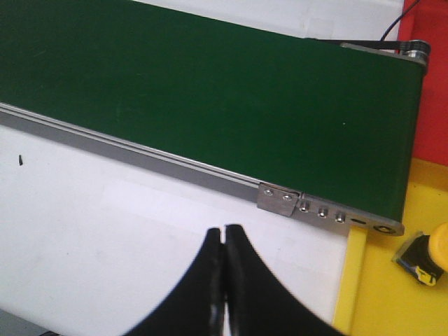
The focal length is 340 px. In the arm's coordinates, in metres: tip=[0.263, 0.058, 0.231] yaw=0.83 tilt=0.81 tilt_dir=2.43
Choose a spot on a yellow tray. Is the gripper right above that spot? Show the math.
Yellow tray: pixel (381, 301)
Spot straight below the gripper: (238, 294)
Error right in the picture ≈ 0.123 m
Error up in the picture ≈ -0.001 m
Picture right, in the arm's axes = (cos(yaw), sin(yaw)) = (cos(0.83), sin(0.83)) = (0.675, 0.738)
Picture up, in the arm's axes = (-sin(yaw), cos(yaw)) = (-0.738, 0.675)
Move = error right × picture right + error up × picture up = 0.123 × (0.675, 0.738) + (-0.001) × (-0.738, 0.675) = (0.084, 0.090) m
New position = tip + move = (0.263, 0.058) + (0.084, 0.090) = (0.347, 0.148) m
Distance to move = √(0.084² + 0.090²) = 0.123 m
Lined up (within 0.02 m)? 0.123 ≥ 0.02, so no
